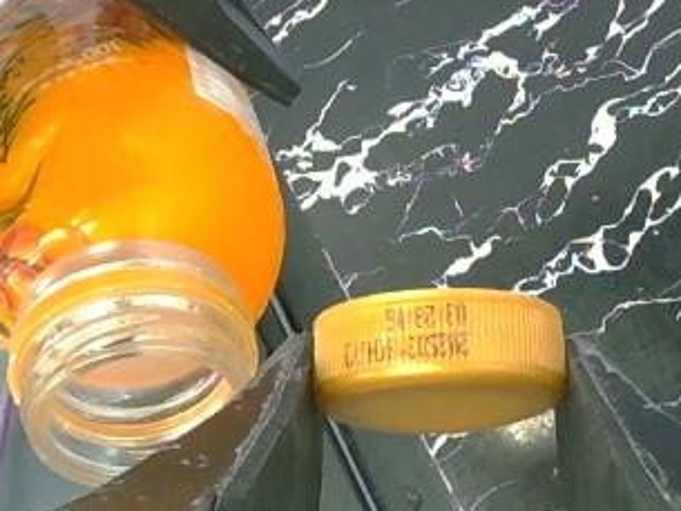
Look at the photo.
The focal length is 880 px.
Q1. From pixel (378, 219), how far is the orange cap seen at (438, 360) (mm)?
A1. 401 millimetres.

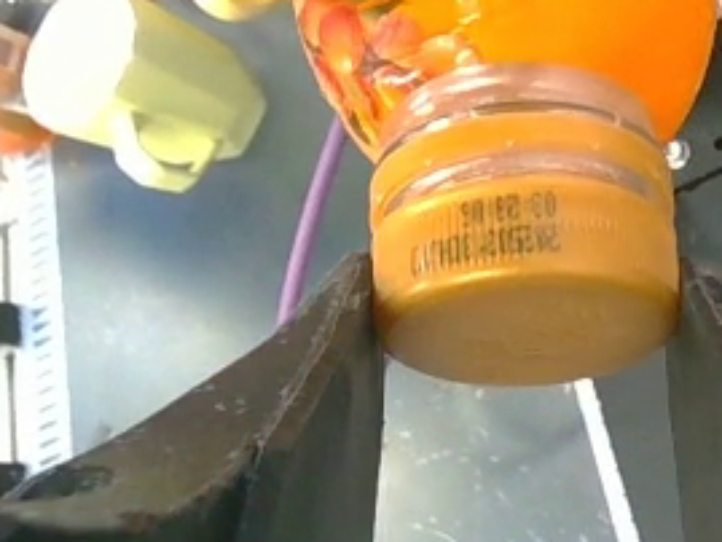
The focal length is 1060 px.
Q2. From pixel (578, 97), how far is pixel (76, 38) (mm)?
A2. 494 millimetres.

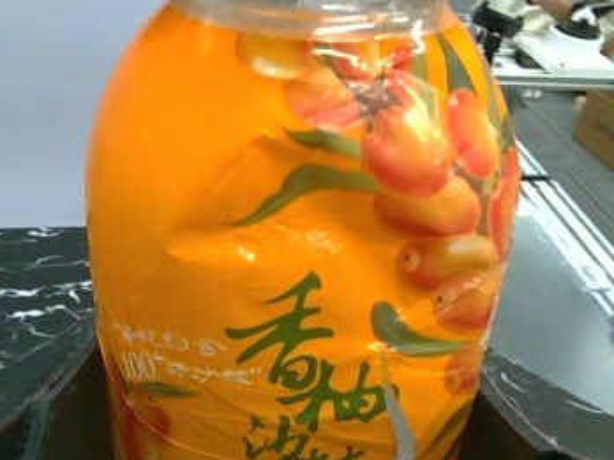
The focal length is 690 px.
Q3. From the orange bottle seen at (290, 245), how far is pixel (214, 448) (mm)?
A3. 32 millimetres.

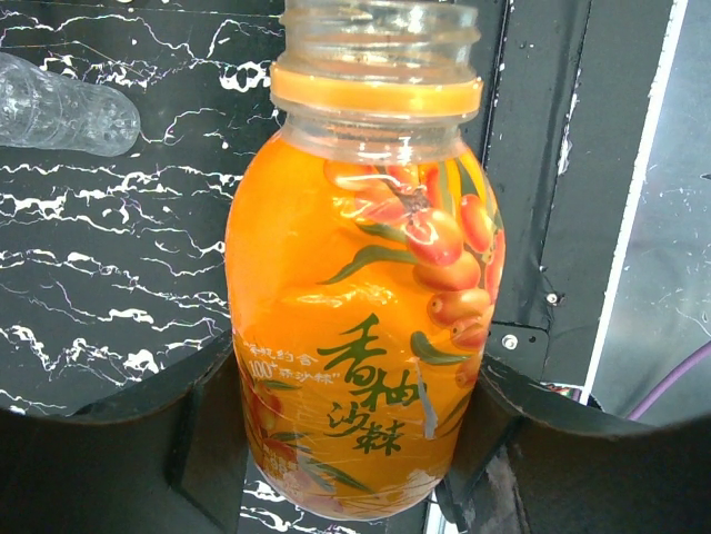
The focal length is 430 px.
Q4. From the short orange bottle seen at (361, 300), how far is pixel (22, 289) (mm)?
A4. 551 millimetres.

